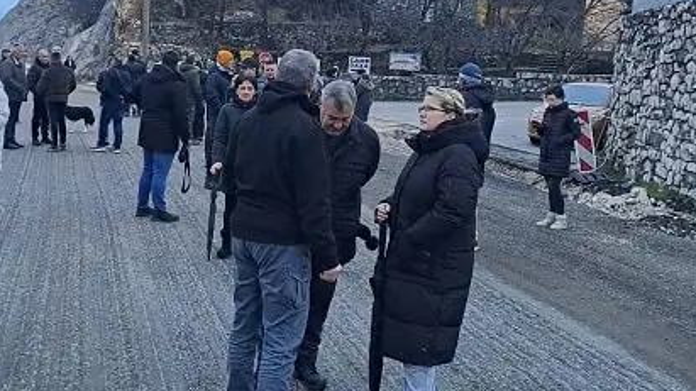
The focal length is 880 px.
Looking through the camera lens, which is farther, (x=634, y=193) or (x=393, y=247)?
(x=634, y=193)

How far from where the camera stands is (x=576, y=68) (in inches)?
1718

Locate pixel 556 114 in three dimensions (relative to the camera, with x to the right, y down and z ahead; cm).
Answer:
(247, -98, 1071)

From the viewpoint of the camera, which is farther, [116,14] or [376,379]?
[116,14]

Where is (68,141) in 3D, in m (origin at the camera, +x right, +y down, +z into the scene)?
(-5.47, -1.06, 16.74)

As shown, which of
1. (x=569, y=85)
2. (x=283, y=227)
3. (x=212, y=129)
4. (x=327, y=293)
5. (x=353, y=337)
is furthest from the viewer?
(x=569, y=85)

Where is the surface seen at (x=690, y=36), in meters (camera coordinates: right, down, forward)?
(5.11, -2.40, 13.59)

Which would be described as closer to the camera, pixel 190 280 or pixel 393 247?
pixel 393 247

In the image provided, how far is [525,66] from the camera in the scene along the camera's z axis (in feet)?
144

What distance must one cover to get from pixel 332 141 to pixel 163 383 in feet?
5.45

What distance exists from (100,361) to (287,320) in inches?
66.4

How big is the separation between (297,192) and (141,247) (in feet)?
15.3

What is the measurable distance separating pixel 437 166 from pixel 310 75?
73 cm

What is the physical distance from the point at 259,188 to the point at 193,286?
10.6ft

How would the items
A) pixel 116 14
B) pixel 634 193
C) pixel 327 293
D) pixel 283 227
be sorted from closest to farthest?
pixel 283 227
pixel 327 293
pixel 634 193
pixel 116 14

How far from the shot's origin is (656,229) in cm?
1124

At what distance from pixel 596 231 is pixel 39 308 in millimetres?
7027

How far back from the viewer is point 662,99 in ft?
46.1

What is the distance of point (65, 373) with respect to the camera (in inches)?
195

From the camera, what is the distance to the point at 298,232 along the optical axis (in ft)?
13.0

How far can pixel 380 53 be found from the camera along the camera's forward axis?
43462mm

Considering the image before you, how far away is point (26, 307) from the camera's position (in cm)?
613

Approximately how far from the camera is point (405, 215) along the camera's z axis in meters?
4.24
